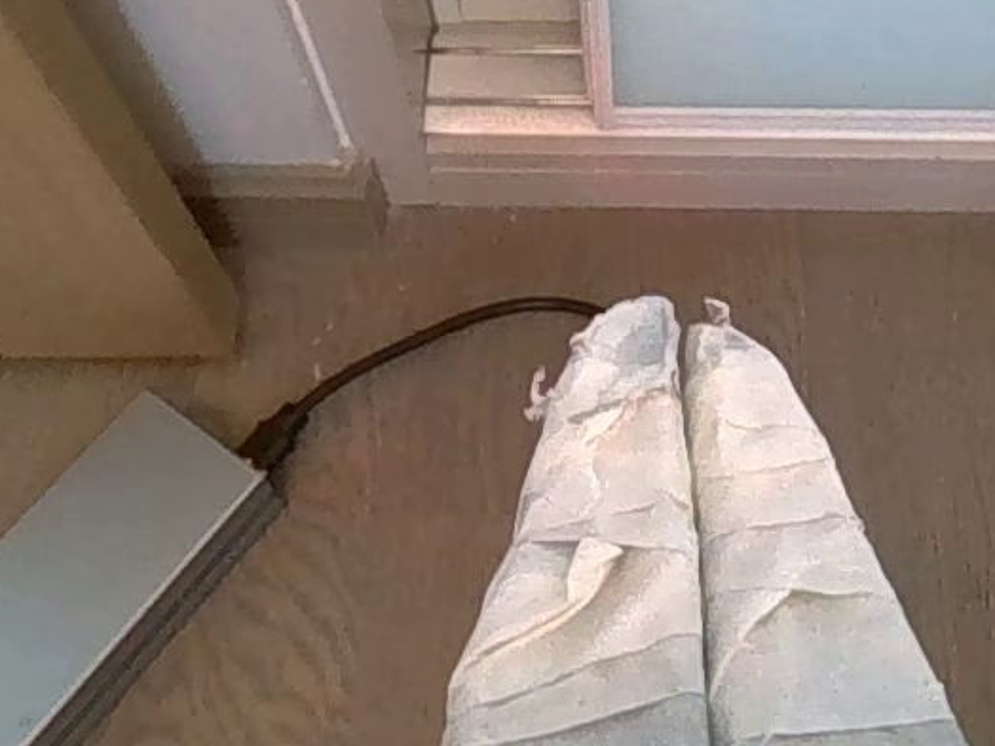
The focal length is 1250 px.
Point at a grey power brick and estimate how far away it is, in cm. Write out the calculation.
Pixel: (82, 583)
Endpoints: (11, 524), (160, 651)
Size in the image = √((160 - 11)² + (651 - 524)²) = 196 px
Real size ≈ 11.4 cm
Depth = focal length · real size / size in the image = 1250 · 11.4 / 196 = 72.7 cm
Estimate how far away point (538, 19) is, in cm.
83.5
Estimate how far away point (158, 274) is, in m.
0.69
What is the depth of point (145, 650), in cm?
72.4
